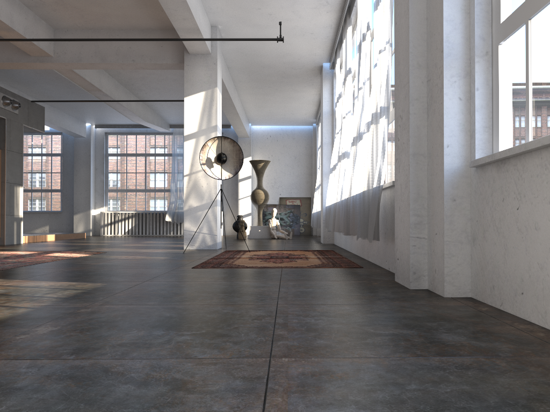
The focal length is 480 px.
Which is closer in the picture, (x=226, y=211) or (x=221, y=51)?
(x=221, y=51)

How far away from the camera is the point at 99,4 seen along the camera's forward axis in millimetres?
7601

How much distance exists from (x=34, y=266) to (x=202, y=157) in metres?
3.36

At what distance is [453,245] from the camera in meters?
3.05

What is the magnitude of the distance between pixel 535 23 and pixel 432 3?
989 millimetres

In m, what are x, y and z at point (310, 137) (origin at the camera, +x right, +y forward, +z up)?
(0.56, 17.39, 2.90)

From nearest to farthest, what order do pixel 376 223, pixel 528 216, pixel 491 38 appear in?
pixel 528 216 < pixel 491 38 < pixel 376 223

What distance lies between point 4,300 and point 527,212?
10.1 ft

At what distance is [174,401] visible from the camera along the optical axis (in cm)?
129

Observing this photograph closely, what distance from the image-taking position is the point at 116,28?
28.0 ft

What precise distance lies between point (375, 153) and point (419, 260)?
1.67 metres

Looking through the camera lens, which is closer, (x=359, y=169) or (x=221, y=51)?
(x=359, y=169)

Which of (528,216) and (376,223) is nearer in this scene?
(528,216)

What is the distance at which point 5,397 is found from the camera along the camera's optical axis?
51.9 inches

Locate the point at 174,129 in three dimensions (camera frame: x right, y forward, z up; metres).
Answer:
(-4.34, 17.07, 3.14)

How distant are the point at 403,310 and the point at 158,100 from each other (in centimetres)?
998

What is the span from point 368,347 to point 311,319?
553mm

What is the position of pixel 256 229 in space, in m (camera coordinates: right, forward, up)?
(-1.13, 13.86, -0.39)

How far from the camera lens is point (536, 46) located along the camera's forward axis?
2.47 metres

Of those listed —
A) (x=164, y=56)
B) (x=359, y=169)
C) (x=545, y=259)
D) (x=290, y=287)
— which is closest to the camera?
(x=545, y=259)

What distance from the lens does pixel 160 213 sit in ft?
56.7

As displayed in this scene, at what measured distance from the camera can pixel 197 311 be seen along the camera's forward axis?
2567 millimetres

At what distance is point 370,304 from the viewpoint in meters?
2.79
